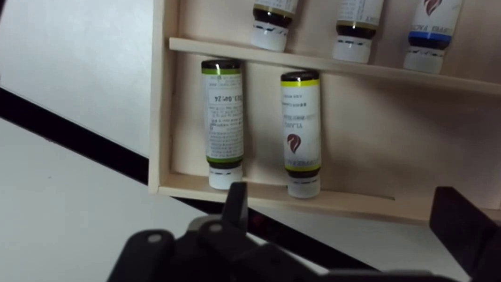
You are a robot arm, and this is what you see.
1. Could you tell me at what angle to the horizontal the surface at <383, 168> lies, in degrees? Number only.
1
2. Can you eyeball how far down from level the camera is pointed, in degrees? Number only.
75
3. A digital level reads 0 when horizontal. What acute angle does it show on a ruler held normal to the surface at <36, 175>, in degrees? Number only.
90
